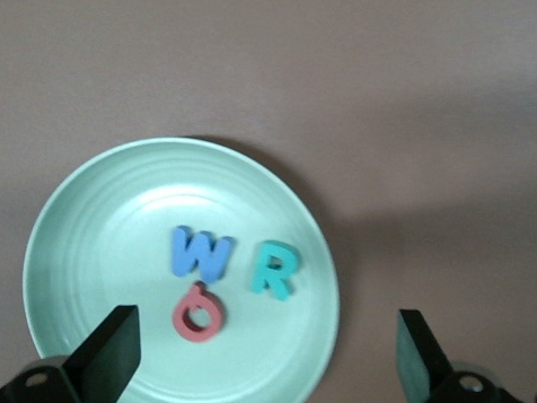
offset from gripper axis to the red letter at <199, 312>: left: 55 millimetres, down: 46 millimetres
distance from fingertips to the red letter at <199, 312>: 141 millimetres
